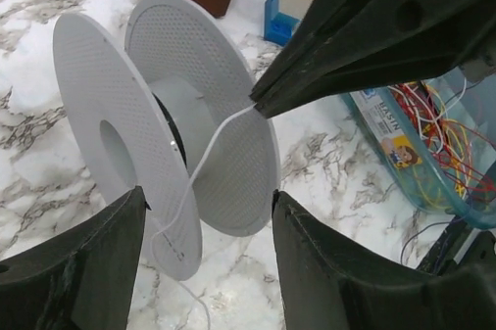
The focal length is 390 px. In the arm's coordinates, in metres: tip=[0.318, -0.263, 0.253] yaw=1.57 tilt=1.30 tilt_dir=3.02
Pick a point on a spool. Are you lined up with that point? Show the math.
Spool: pixel (146, 106)
Spot straight below the gripper: (113, 266)
Gap right in the image ≈ -0.020 m (as if seen from straight overhead; perspective puts the point's pixel right of the landing spot)
Gap up in the image ≈ 0.057 m
Image right, in the arm's axes = (cos(yaw), sin(yaw)) = (cos(1.57), sin(1.57)) = (0.001, 1.000)
Image up, in the arm's axes = (-sin(yaw), cos(yaw)) = (-1.000, 0.001)
Move = gap right × image right + gap up × image up = -0.020 × (0.001, 1.000) + 0.057 × (-1.000, 0.001) = (-0.057, -0.020) m
Goal = tip + move = (0.318, -0.263) + (-0.057, -0.020) = (0.261, -0.283) m
Length of the move = √((-0.057)² + (-0.020)²) = 0.060 m
Lined up (within 0.02 m)? 0.060 ≥ 0.02, so no
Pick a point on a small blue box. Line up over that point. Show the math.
Small blue box: pixel (278, 25)
Spot straight below the gripper: (113, 266)
Gap right in the image ≈ 0.172 m
Gap up in the image ≈ 0.305 m
Image right, in the arm's axes = (cos(yaw), sin(yaw)) = (cos(1.57), sin(1.57)) = (0.001, 1.000)
Image up, in the arm's axes = (-sin(yaw), cos(yaw)) = (-1.000, 0.001)
Move = gap right × image right + gap up × image up = 0.172 × (0.001, 1.000) + 0.305 × (-1.000, 0.001) = (-0.305, 0.172) m
Goal = tip + move = (0.318, -0.263) + (-0.305, 0.172) = (0.013, -0.091) m
Length of the move = √((-0.305)² + 0.172²) = 0.350 m
Lined up already (within 0.02 m)? 0.350 ≥ 0.02, so no
